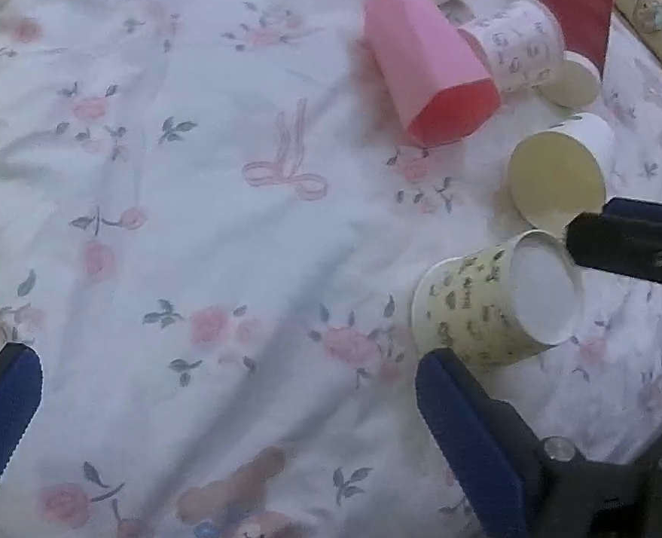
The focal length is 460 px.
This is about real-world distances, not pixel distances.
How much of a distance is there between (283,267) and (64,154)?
0.12m

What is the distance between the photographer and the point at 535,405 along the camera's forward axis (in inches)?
9.54

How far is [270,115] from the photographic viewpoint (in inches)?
10.03

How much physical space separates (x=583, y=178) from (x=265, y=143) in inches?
7.61

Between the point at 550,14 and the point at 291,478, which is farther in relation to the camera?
the point at 550,14

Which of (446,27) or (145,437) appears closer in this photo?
(145,437)

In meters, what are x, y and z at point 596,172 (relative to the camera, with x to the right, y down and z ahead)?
(0.162, -0.050, 0.241)

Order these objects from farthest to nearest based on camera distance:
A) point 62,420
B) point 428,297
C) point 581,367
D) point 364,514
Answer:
1. point 581,367
2. point 428,297
3. point 364,514
4. point 62,420

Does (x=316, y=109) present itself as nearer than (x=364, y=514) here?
No

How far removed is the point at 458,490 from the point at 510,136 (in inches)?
9.24

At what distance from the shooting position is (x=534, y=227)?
0.30 m

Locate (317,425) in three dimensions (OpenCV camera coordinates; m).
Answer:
(-0.004, 0.073, 0.209)

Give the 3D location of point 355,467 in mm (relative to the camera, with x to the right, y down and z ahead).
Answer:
(15, 93, 206)

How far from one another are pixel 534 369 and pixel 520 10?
0.776 ft

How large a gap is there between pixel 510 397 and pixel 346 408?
0.10 m

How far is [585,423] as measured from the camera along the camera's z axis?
25.2 centimetres

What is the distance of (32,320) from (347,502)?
16.2 centimetres

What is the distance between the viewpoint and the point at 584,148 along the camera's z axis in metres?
0.24

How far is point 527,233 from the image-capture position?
0.20 meters

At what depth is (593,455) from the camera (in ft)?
0.84

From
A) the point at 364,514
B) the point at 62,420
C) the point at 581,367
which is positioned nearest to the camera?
the point at 62,420

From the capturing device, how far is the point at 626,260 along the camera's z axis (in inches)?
5.50

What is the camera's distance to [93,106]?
0.21m
